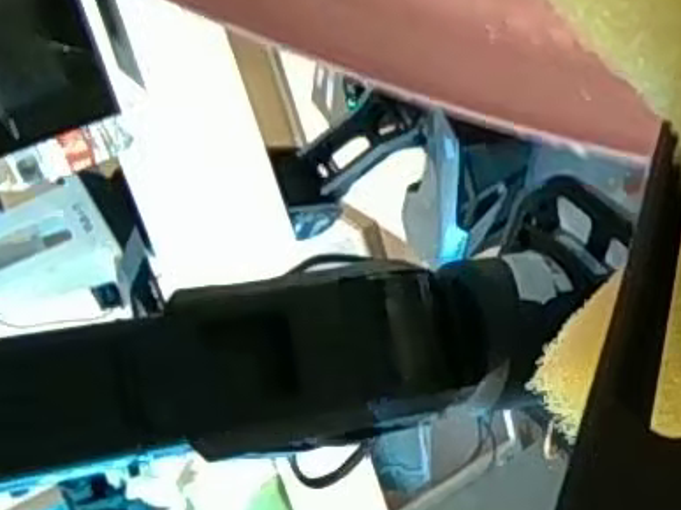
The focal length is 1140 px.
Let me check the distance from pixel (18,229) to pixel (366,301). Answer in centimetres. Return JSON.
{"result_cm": 162.1}

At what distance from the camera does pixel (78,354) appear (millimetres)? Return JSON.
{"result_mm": 525}

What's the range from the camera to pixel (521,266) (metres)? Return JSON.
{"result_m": 0.621}

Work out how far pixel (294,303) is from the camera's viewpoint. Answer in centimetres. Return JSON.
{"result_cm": 55.6}

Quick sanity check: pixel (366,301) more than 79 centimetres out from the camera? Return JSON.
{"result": false}

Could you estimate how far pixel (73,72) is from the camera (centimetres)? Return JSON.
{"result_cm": 146.1}

